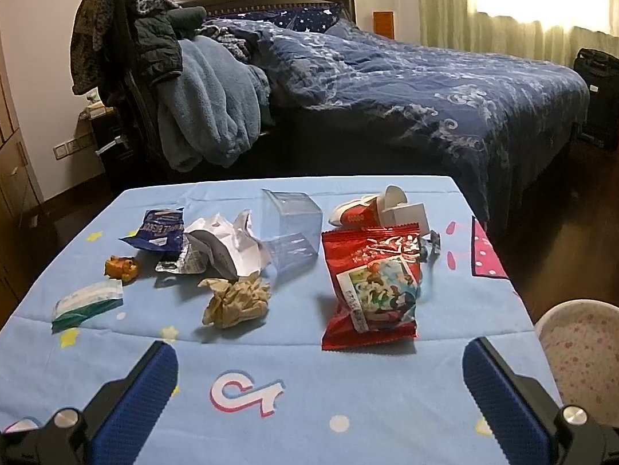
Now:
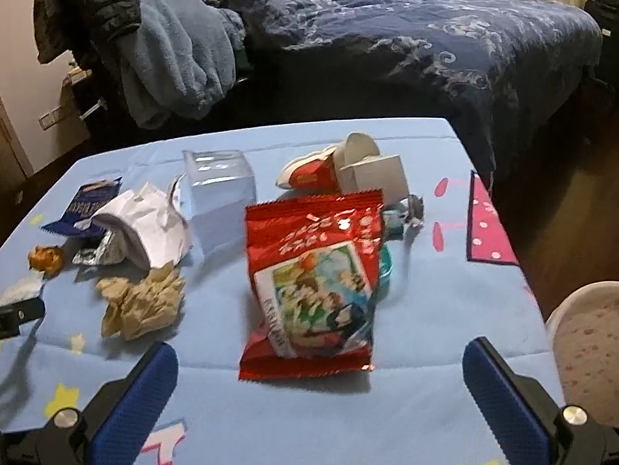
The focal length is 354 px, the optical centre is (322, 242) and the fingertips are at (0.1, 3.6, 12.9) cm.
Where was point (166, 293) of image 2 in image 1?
[258, 292]
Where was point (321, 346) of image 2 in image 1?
[386, 320]
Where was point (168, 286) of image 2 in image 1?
[257, 288]
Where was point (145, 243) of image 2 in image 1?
[232, 257]
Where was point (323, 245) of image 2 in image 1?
[382, 257]
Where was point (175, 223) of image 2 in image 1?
[250, 245]
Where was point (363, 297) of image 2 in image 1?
[413, 288]
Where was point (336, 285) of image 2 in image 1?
[395, 281]
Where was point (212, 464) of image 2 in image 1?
[307, 408]
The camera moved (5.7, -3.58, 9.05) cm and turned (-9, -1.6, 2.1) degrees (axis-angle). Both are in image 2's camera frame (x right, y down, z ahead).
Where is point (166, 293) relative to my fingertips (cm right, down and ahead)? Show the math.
In image 1: (258, 292)
Lens distortion: too large to triangulate
Depth by eye: about 21.5 cm
Right of the camera: about -10.3 cm
Down from the camera: about 3.4 cm
Offset = (right, down, depth) - fingertips = (-10.3, 3.4, 21.5) - (0.1, 3.6, 12.9) = (-10.4, -0.2, 8.6) cm
Between the fingers? no
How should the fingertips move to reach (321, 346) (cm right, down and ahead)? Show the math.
In image 1: (386, 320)
Lens distortion: small
With the camera's turn undone = (386, 320) rotated by (9, 1.6, -2.1) degrees = (397, 261)
Shift in y = 261 - 346 = -85 px
Pixels from centre = 261 - 242 = 19 px
Depth = (focal length * move down - pixels from centre * move ahead) / shift = (354 * (-3.58) - 19 * 9.05) / (-85) = (-1267.32 - 171.95) / (-85) = -1439.27 / (-85) = 16.9 cm
Right of the camera = (x - centre x) * depth / focal length = (321 - 322) * 16.9 / 354 = 0.0 cm
Down from the camera = (y - centre y) * depth / focal length = (346 - 242) * 16.9 / 354 = 5.0 cm
Offset = (right, down, depth) - fingertips = (0.0, 5.0, 16.9) - (0.1, 3.6, 12.9) = (-0.1, 1.4, 4.0) cm
Between the fingers? no
